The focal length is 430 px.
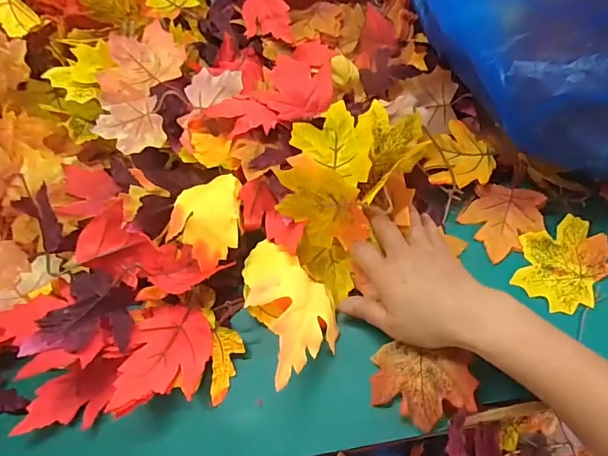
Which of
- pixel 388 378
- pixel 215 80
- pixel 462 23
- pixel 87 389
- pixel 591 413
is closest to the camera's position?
pixel 591 413

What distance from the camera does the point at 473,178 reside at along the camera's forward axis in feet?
1.483

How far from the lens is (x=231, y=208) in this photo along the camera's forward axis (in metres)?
0.419

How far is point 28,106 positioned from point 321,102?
359 millimetres

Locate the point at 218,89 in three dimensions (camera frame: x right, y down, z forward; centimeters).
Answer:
(-9.4, -15.5, 49.5)

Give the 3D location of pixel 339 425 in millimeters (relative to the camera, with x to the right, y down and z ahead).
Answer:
(35, 193, 423)

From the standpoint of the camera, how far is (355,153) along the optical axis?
0.417 m

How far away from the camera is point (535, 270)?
407 millimetres

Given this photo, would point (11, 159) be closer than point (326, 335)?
No

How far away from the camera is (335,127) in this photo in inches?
16.63

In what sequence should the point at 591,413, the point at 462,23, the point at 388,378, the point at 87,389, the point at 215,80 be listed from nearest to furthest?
the point at 591,413 < the point at 462,23 < the point at 388,378 < the point at 87,389 < the point at 215,80

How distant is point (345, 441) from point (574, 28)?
40.5cm

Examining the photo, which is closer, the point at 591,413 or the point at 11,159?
the point at 591,413

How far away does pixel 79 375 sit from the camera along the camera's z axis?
1.418 feet

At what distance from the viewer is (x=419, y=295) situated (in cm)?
34.9

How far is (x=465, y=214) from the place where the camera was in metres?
0.447

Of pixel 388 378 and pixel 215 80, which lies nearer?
pixel 388 378

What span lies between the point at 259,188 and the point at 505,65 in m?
0.242

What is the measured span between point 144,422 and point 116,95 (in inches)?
12.72

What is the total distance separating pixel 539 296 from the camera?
39.5cm

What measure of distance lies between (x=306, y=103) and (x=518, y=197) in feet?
0.811

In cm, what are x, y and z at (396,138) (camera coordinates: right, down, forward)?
(8.9, -8.5, 41.0)

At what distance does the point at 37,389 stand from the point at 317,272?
277 millimetres
